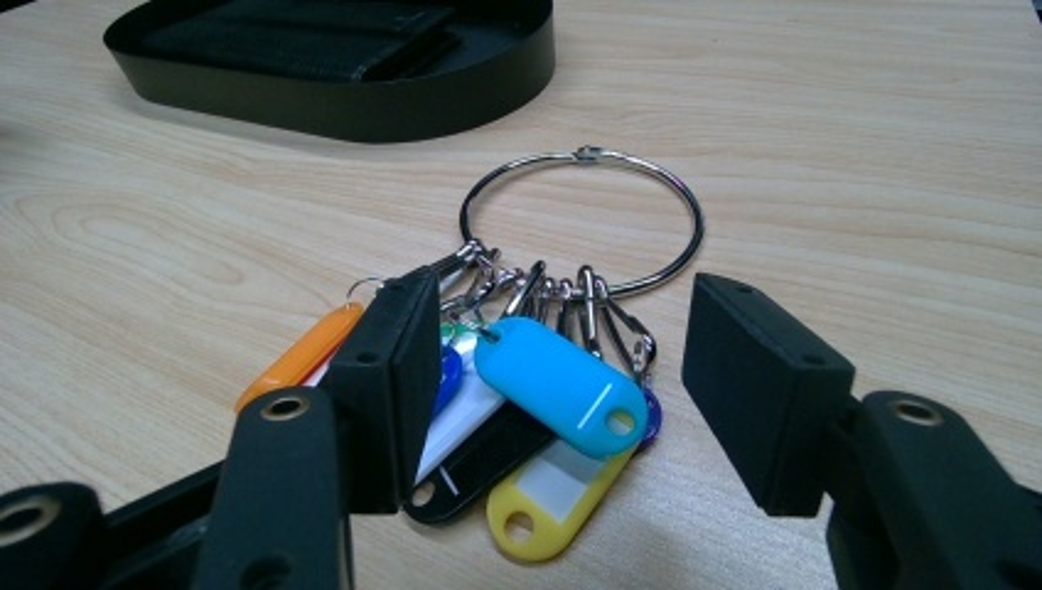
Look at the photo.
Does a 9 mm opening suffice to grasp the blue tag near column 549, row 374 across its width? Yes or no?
no
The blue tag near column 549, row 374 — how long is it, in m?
0.047 m
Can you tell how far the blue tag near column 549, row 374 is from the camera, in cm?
13.1 cm
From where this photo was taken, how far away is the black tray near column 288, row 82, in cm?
25.1 cm
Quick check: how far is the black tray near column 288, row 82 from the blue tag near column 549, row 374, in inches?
8.1 in
